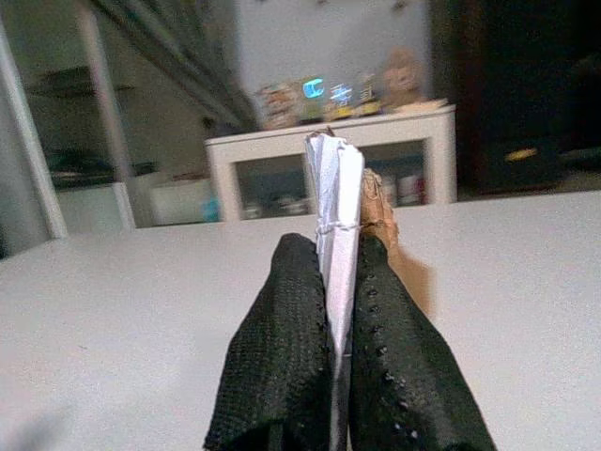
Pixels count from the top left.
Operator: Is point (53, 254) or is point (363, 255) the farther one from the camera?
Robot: Point (53, 254).
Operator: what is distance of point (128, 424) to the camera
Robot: 29.1 cm.
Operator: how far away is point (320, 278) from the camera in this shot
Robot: 7.5 cm.
